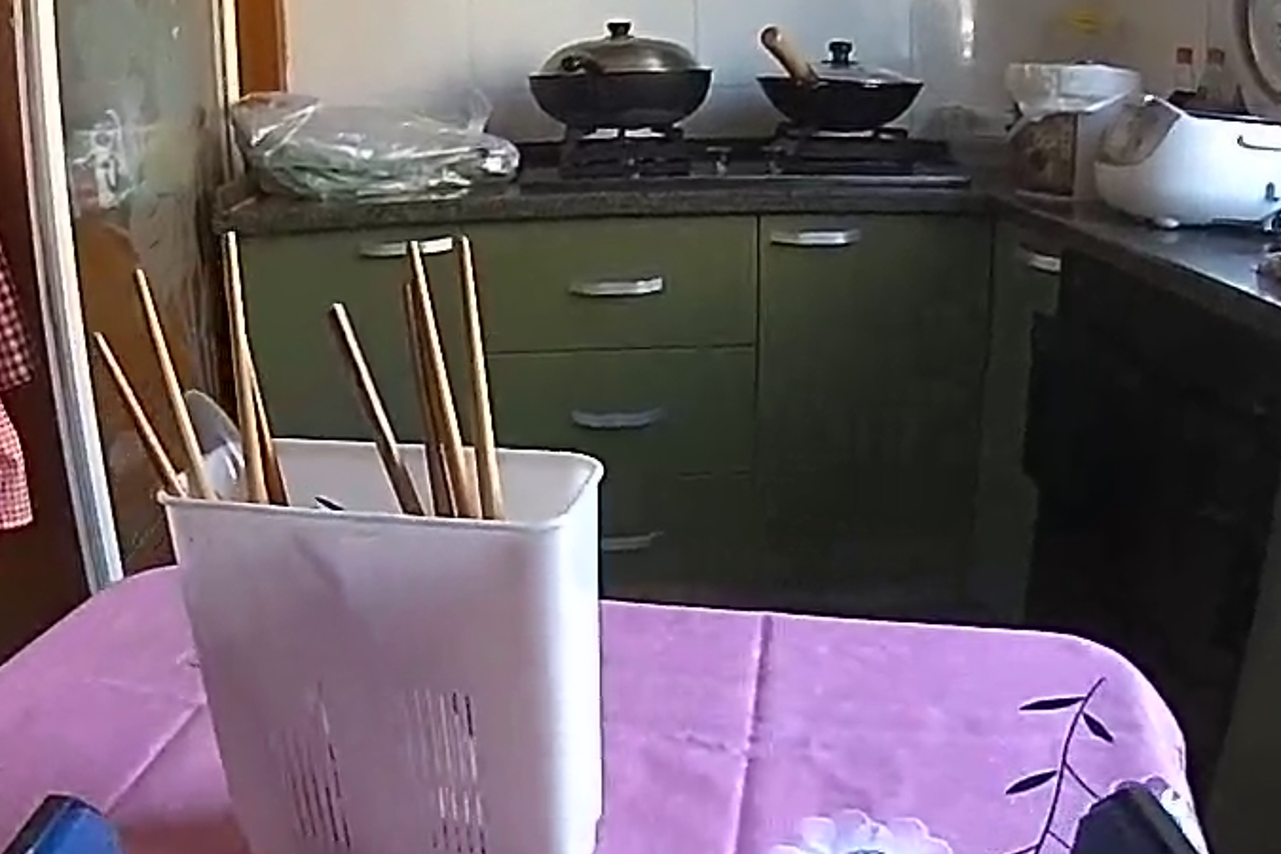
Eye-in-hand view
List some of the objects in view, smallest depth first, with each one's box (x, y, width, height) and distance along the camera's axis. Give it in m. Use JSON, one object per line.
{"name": "clear plastic bag", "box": [232, 93, 286, 106], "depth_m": 1.837}
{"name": "black wok", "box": [529, 66, 183, 65], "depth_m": 1.941}
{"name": "black gas stove", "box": [518, 129, 450, 57], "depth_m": 1.997}

